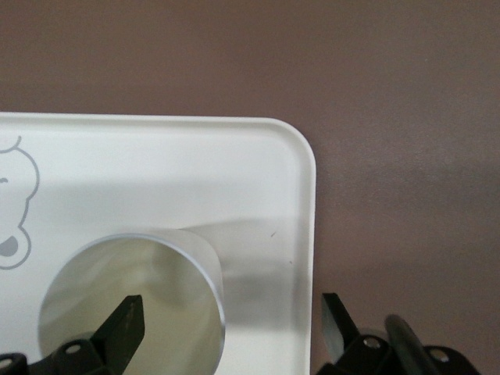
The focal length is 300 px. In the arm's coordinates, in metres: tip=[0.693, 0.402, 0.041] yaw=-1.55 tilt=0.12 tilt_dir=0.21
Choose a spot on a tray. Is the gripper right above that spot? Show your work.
Tray: at (231, 181)
Spot straight below the gripper: (231, 298)
Error right in the image ~ -0.003 m
Error up in the image ~ 0.064 m
Image right, in the arm's axes = (cos(yaw), sin(yaw)) = (cos(-1.55), sin(-1.55)) = (0.021, -1.000)
Image up, in the arm's axes = (-sin(yaw), cos(yaw)) = (1.000, 0.021)
Move = error right * image right + error up * image up = -0.003 * (0.021, -1.000) + 0.064 * (1.000, 0.021) = (0.064, 0.004) m
Goal = tip + move = (0.693, 0.402) + (0.064, 0.004) = (0.757, 0.406) m
Length of the move = sqrt(0.064**2 + 0.004**2) = 0.064 m
Lined up (within 0.02 m)? 0.064 >= 0.02, so no
